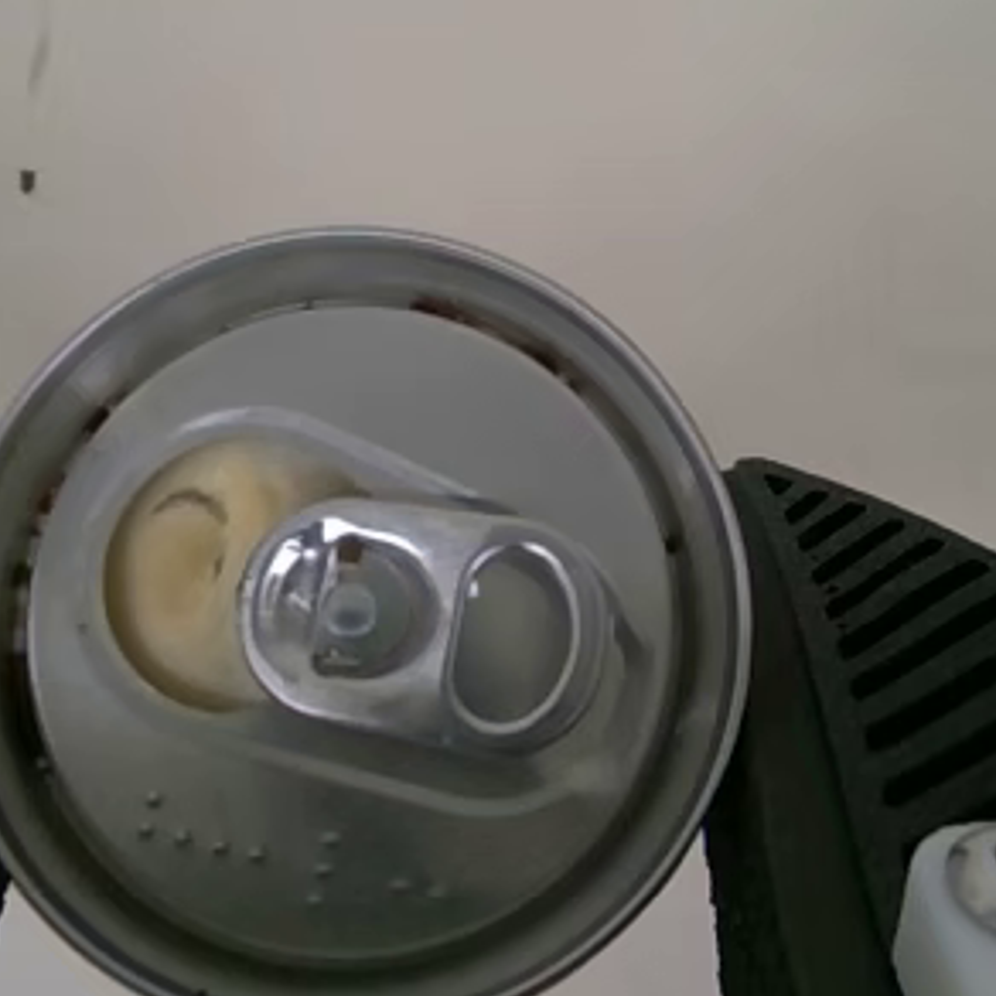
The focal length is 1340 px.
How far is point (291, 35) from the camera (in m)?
0.359
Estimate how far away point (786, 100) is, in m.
0.372
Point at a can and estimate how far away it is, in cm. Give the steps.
Pixel: (346, 619)
Edges: (55, 925), (631, 348)
Size in the image = sqrt((631 - 55)^2 + (925 - 348)^2) = 815 px
Real size ≈ 6.0 cm
Distance from the camera = focal length * real size / size in the image = 1340 * 6.0 / 815 = 9.9 cm
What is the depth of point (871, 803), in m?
0.083
